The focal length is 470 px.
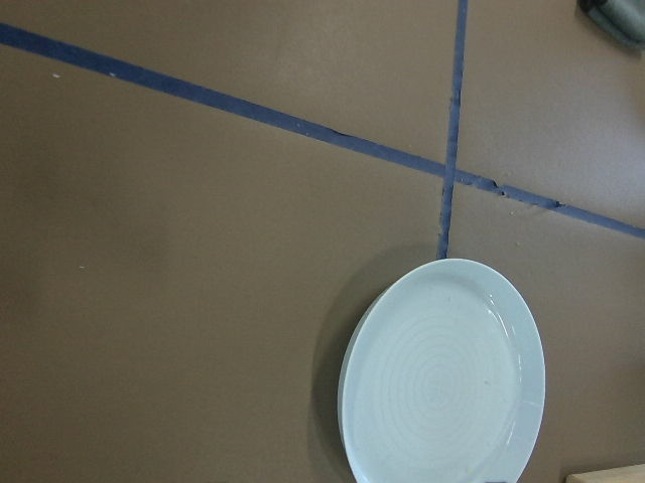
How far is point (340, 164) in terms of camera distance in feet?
1.028

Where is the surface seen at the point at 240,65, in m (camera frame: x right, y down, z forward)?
(-0.050, -0.108, 0.283)

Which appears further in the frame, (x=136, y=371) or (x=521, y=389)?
(x=521, y=389)

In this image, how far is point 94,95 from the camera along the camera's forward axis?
0.245 metres

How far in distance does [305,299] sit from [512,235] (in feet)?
0.643

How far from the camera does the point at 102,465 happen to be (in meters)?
0.240

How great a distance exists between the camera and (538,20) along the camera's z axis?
0.415 meters

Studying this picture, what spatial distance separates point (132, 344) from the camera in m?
0.249

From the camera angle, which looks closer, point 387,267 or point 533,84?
point 387,267

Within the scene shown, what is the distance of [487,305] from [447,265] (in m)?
0.061

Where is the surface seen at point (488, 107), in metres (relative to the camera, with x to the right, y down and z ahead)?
(0.134, -0.112, 0.381)

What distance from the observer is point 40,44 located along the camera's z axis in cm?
23.4

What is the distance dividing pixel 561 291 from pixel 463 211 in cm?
13.4

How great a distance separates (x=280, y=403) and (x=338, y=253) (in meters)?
0.101

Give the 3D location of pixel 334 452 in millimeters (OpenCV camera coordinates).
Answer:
(7, 135, 303)

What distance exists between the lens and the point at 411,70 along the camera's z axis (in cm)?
34.5

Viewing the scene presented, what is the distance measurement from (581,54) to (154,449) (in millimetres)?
481

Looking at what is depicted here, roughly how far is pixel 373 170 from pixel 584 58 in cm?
27.3

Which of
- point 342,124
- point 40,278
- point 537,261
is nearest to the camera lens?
point 40,278

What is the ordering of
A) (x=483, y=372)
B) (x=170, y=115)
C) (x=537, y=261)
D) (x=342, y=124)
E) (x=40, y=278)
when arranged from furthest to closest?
(x=537, y=261) → (x=483, y=372) → (x=342, y=124) → (x=170, y=115) → (x=40, y=278)

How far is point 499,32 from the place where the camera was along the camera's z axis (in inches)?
15.34

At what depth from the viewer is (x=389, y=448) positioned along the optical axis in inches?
12.56

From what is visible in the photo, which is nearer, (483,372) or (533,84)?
(483,372)
